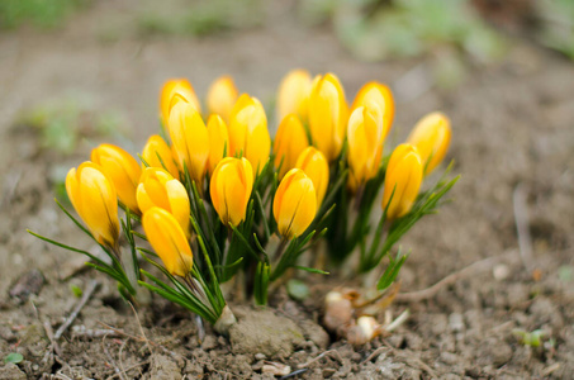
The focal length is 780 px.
Query: How do the crocus bud at <95, 202> and the clump of yellow flowers compare in size? Which is bigger? Reply in plain English.
Result: The clump of yellow flowers, in real size.
Query: how long the orange-yellow bloom at <365, 142> is? Reply in plain English.
Result: Maybe 3.3 cm.
Query: Give the depth of the crocus bud at <95, 202> relative to the camera. Reply in plain English.
Result: Approximately 29.0 cm.
Query: Looking at the orange-yellow bloom at <365, 142>, how wide is it? Reply in plain English.
Result: That'd be about 1.4 cm.
